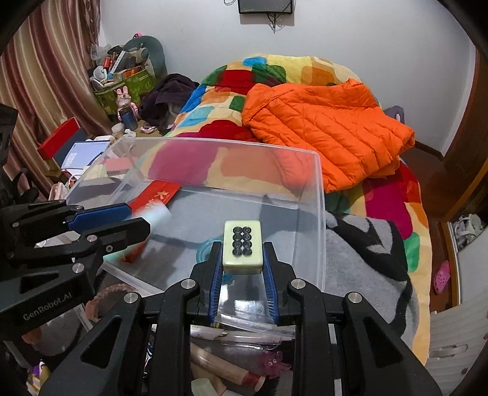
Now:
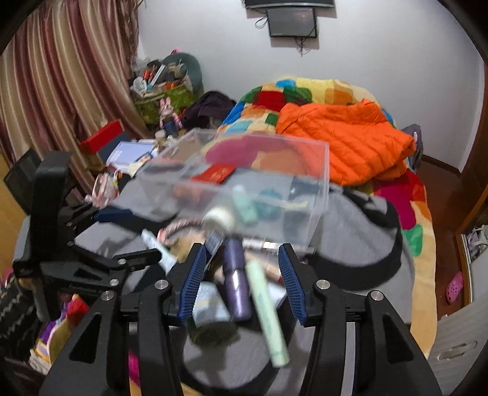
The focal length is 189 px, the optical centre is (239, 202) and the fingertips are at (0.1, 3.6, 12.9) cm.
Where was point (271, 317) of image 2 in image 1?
out of view
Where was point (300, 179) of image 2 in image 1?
[274, 201]
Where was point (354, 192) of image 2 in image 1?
[350, 217]
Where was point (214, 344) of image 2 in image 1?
out of view
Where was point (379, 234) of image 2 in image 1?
[382, 284]
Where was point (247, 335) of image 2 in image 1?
out of view
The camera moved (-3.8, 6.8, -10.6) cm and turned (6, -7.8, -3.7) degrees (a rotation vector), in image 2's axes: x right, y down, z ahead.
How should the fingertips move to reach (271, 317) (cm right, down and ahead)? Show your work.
Same point in image 1: out of view, so can't triangulate
Depth by eye ~ 14.2 cm
Right of the camera ~ 2.8 cm
Down from the camera ~ 10.1 cm
Offset = (right, down, depth) - fingertips = (2.8, 10.1, 14.2) - (0.1, 3.6, 12.9) = (2.7, 6.5, 1.3) cm
Would closing now pinch that exact spot? no
